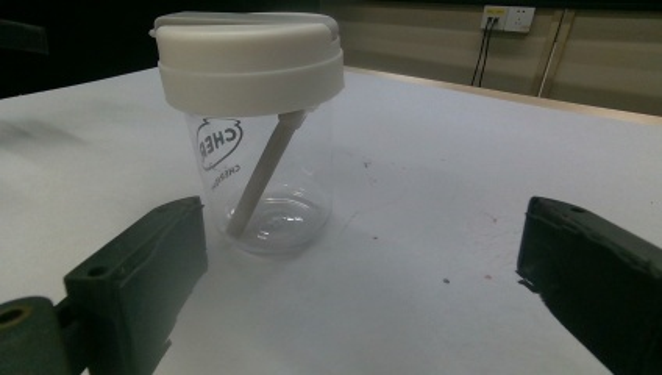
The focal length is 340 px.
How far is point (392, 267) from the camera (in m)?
0.192
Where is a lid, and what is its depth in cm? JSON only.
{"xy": [249, 64], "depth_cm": 12.3}
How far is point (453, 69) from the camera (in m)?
1.454
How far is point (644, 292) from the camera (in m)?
0.063
